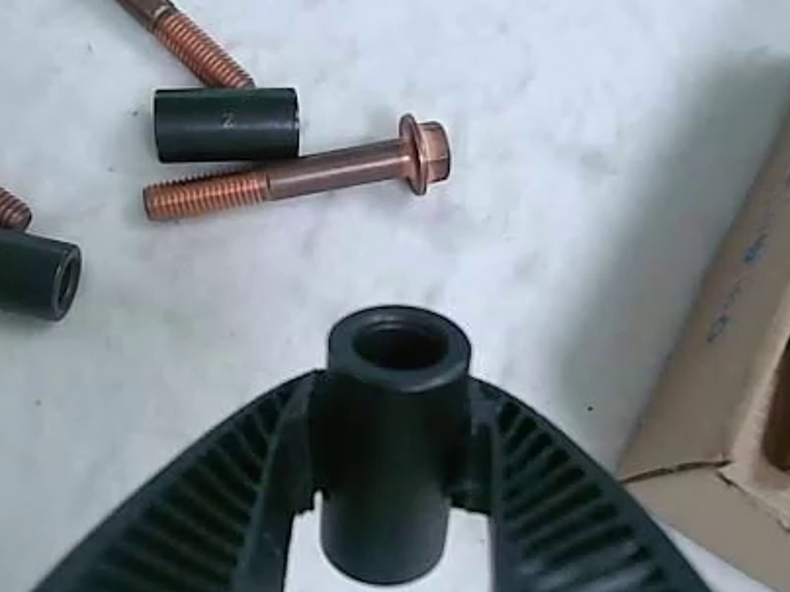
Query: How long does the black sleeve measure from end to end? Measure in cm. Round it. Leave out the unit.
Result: 4
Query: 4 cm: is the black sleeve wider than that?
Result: no
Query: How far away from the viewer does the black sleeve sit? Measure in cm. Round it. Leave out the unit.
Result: 12
